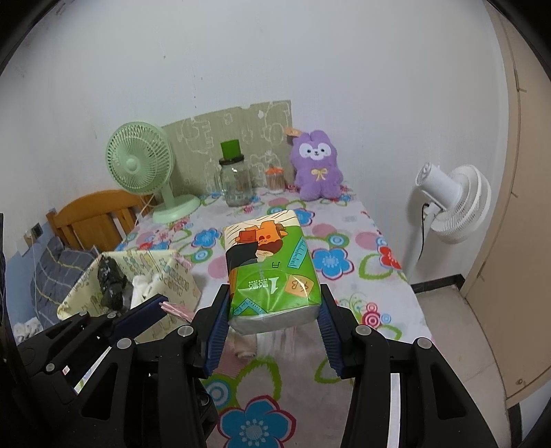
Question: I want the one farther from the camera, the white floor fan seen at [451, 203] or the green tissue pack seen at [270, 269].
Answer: The white floor fan.

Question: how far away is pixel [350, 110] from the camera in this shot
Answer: Approx. 55.8 centimeters.

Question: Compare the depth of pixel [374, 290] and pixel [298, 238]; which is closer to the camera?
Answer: Pixel [298, 238].

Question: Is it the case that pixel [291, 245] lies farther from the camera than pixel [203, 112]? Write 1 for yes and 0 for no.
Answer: 0

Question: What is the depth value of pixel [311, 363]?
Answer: Approx. 22.1 centimeters.

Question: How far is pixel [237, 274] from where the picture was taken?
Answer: Approx. 11.6 centimeters.

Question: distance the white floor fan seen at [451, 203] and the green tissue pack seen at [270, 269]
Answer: Approx. 70.0 centimeters.

